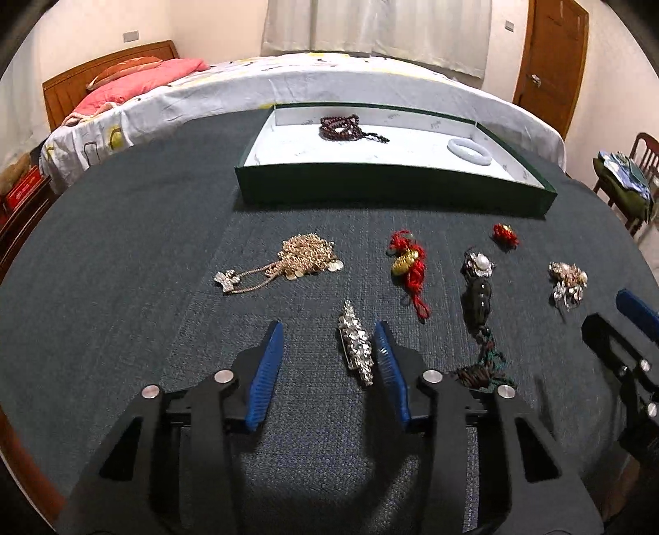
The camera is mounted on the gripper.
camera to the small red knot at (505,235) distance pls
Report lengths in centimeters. 17.2 cm
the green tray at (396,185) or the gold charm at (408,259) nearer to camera The gold charm
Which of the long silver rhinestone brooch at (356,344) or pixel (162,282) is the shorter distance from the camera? The long silver rhinestone brooch at (356,344)
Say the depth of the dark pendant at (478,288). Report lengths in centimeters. 13.4 cm
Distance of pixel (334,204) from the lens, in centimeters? 20.1 cm
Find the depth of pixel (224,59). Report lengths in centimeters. 137.2 cm
